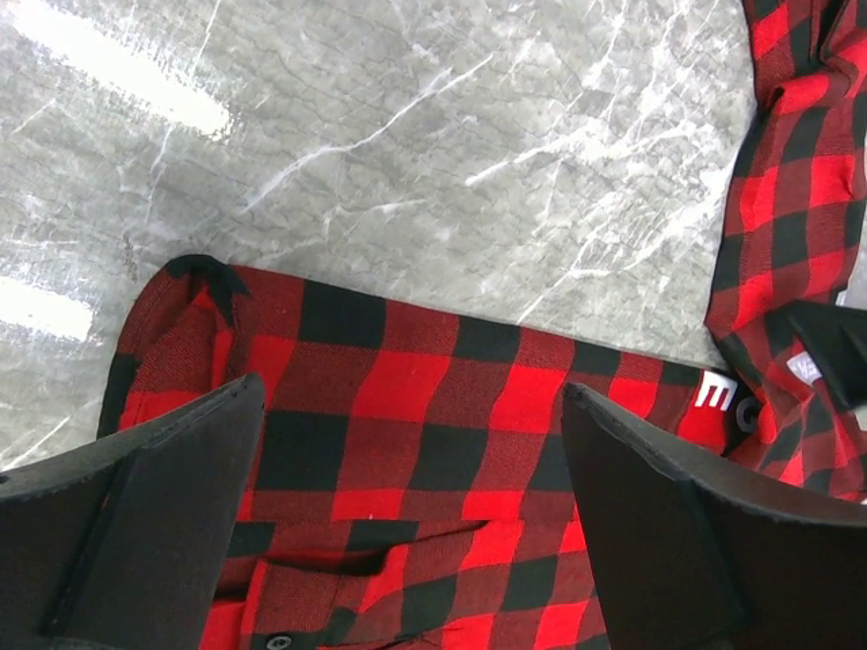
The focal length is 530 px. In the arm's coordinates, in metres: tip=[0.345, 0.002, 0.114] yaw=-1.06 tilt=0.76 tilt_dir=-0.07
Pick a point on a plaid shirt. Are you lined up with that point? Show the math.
Plaid shirt: pixel (408, 520)
Where the gripper would land if lowered vertically: (320, 318)
Offset right in the picture ≈ 0.044 m
Offset up in the picture ≈ -0.118 m
Picture right, in the arm's axes = (cos(yaw), sin(yaw)) = (cos(-1.06), sin(-1.06)) = (0.489, -0.872)
Picture up, in the arm's axes = (-sin(yaw), cos(yaw)) = (0.872, 0.489)
Move = offset right × picture right + offset up × picture up = 0.044 × (0.489, -0.872) + (-0.118) × (0.872, 0.489) = (-0.081, -0.096) m
Target = tip + move = (0.345, 0.002) + (-0.081, -0.096) = (0.264, -0.094) m
Distance to move = √((-0.081)² + (-0.096)²) = 0.126 m
Lined up (within 0.02 m)? 0.126 ≥ 0.02, so no
